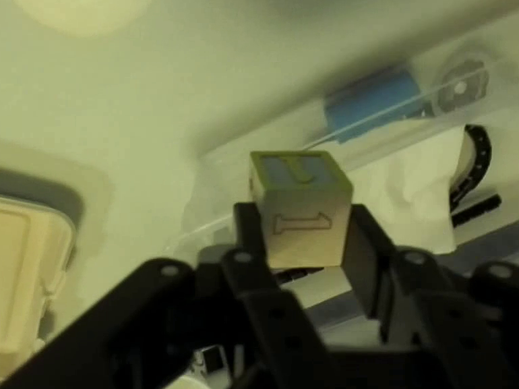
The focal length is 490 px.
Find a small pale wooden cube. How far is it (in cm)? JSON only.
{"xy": [300, 183], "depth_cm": 15.4}
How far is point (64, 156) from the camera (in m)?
0.370
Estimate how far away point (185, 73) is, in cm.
34.0
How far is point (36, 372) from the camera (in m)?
0.087
